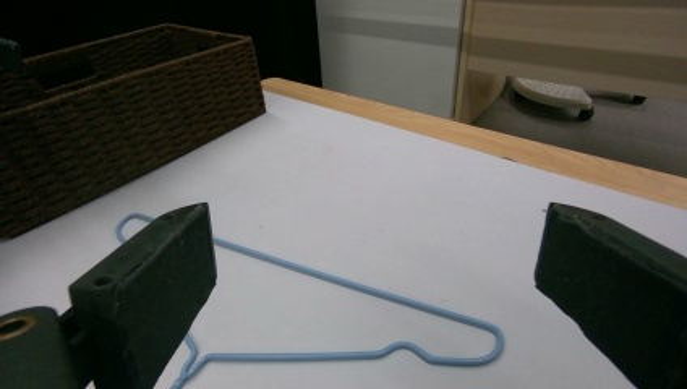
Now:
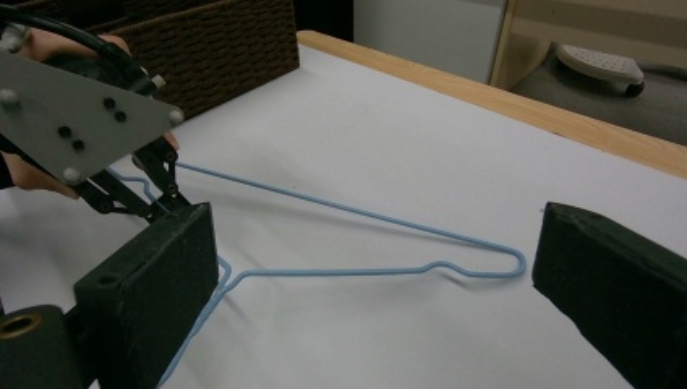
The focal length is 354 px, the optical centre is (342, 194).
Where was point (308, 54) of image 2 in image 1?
[273, 99]
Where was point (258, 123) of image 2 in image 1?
[226, 168]
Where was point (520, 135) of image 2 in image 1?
[474, 162]
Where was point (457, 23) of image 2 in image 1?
[418, 63]
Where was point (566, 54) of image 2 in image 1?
[521, 85]
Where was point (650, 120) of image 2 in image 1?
[604, 141]
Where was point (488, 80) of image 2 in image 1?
[452, 114]
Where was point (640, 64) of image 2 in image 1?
[587, 91]
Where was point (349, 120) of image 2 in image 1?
[314, 159]
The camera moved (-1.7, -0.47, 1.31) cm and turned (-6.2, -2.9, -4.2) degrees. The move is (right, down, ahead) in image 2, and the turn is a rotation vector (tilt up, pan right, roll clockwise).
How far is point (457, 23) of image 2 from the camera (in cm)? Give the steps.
Match in image 1: (418, 63)
Lens distortion: small
Without the rotation = (418, 63) rotated by (6.2, 2.9, 4.2) degrees = (453, 22)
Shift in x = 453 - 457 = -4 px, too small to triangulate
Depth by eye ≈ 144.3 cm
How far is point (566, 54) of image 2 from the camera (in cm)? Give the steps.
Match in image 1: (521, 85)
Lens distortion: small
Without the rotation = (521, 85) rotated by (6.2, 2.9, 4.2) degrees = (561, 53)
Shift in x = 561 - 566 = -5 px, too small to triangulate
Depth by eye ≈ 159.9 cm
